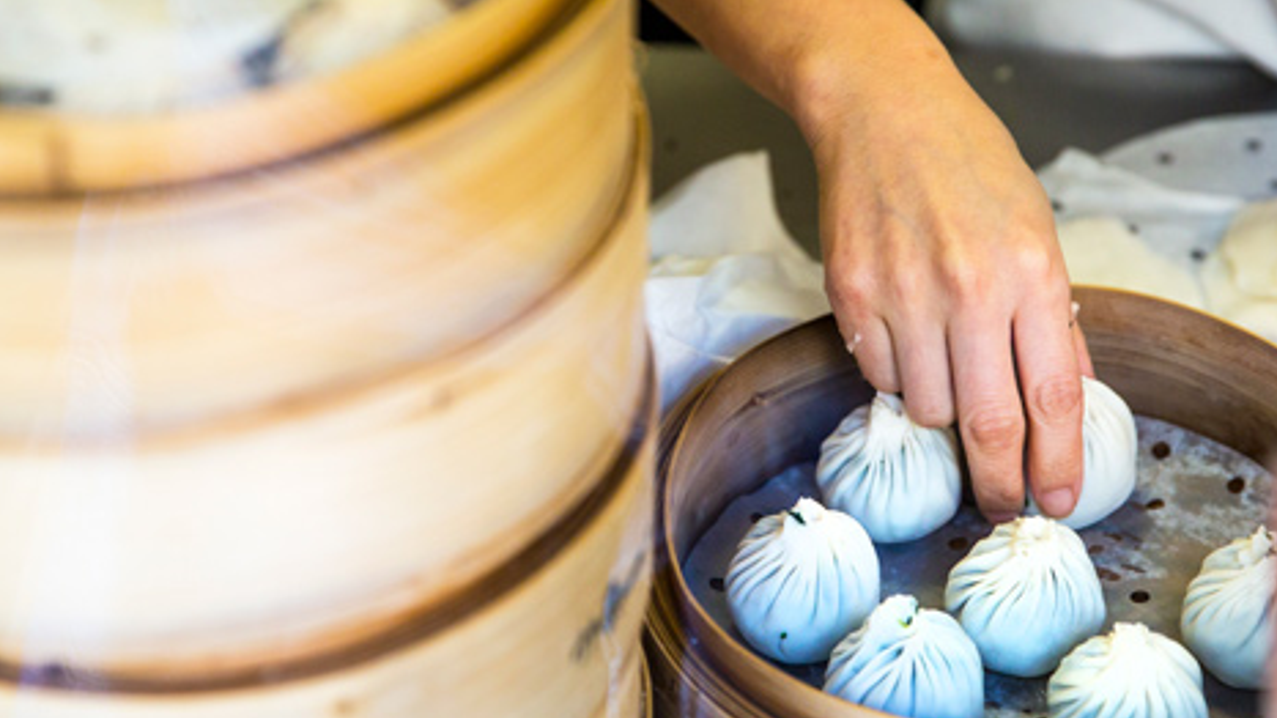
1. Need depth of the point at x=1075, y=713 from the camera.
794 mm
2. Could you tell me how far apart the soup dumpling at x=1127, y=691 and the pleated dumpling at x=911, y=667 really are?
69 mm
3. How far is the soup dumpling at x=1127, y=691 from me, looking through this camera?
789 mm
4. Estimate the camera's range to the pleated dumpling at x=911, y=667.
793 mm
5. Give me the depth of the point at x=412, y=445.
572 mm
6. farther from camera: the point at x=505, y=628 than the point at x=1152, y=590? Yes or no?
no
